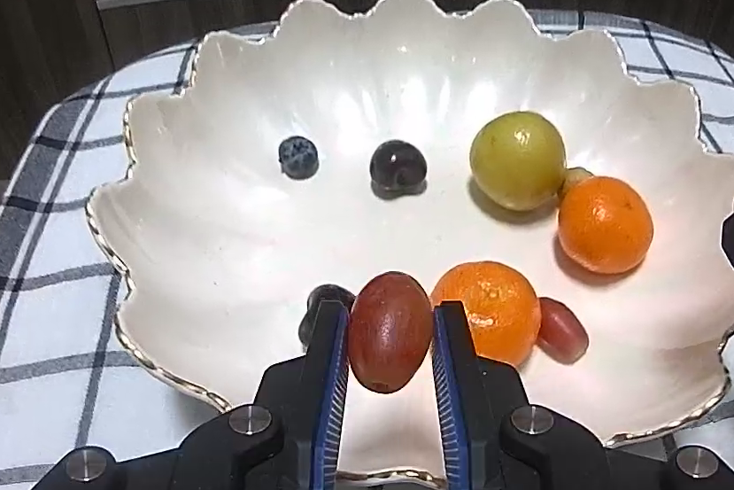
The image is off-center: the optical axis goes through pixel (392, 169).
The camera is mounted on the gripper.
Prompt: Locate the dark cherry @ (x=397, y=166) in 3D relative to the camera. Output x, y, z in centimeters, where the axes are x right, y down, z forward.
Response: [0.5, -0.7, 27.3]

